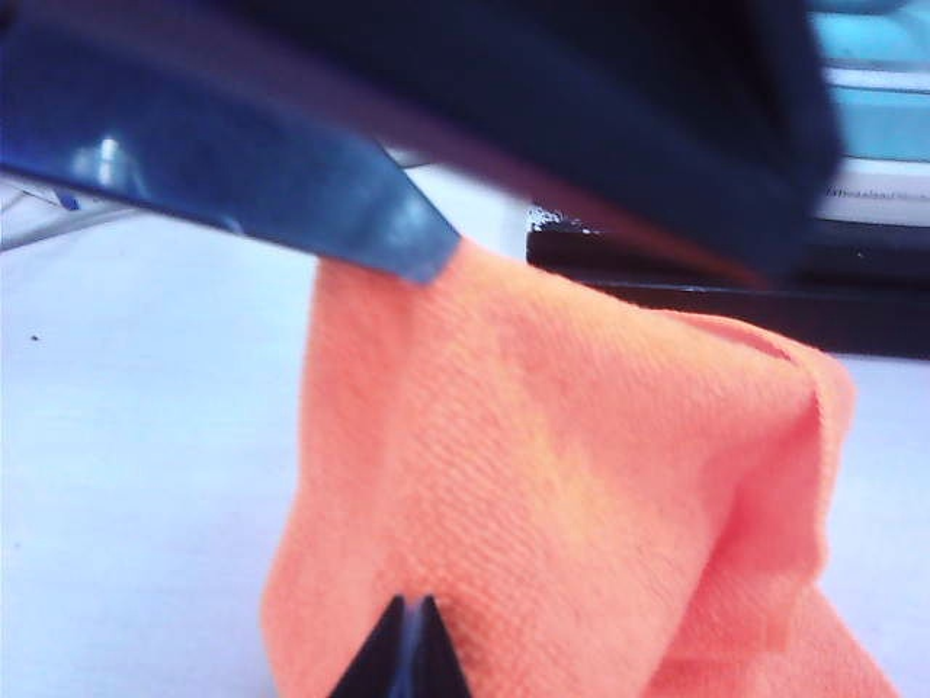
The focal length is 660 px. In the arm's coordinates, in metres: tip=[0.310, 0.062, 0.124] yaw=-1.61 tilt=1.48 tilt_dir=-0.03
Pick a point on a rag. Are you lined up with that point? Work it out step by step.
Rag: pixel (581, 480)
Spot straight below the gripper: below the image
Offset right in the image ≈ 0.030 m
Offset up in the image ≈ 0.037 m
Image right, in the arm's axes = (cos(yaw), sin(yaw)) = (cos(-1.61), sin(-1.61)) = (-0.039, -0.999)
Image up, in the arm's axes = (-sin(yaw), cos(yaw)) = (0.999, -0.039)
Move = offset right × image right + offset up × image up = 0.030 × (-0.039, -0.999) + 0.037 × (0.999, -0.039) = (0.036, -0.031) m
New position = tip + move = (0.310, 0.062) + (0.036, -0.031) = (0.346, 0.031) m
Distance to move = √(0.036² + (-0.031)²) = 0.048 m
Lined up (within 0.02 m)? 0.048 ≥ 0.02, so no
